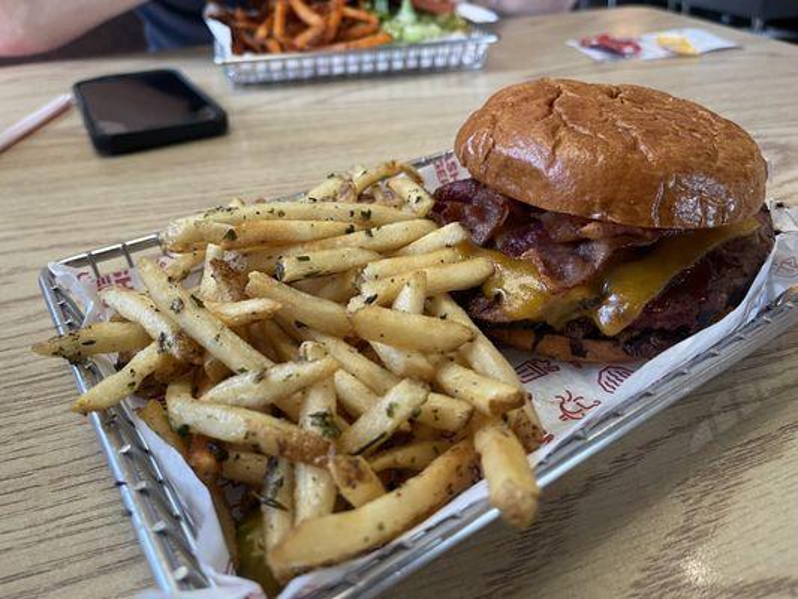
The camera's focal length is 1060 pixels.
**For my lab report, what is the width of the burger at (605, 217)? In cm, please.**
Just about 12.6 cm.

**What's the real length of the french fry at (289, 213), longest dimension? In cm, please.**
around 9.2 cm

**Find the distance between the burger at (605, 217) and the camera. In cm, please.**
The camera is 38.1 cm from the burger at (605, 217).

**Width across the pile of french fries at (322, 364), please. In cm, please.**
Approximately 15.2 cm.

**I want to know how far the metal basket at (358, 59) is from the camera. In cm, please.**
Maybe 71.9 cm.

